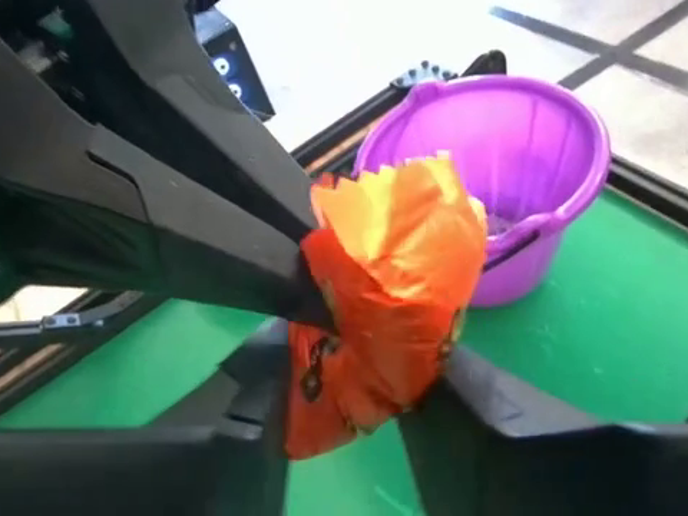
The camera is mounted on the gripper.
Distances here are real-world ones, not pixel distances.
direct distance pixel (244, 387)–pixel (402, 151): 349 millimetres
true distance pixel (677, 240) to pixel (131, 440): 461 millimetres
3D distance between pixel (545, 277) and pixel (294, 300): 373 millimetres
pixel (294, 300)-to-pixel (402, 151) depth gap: 314 millimetres
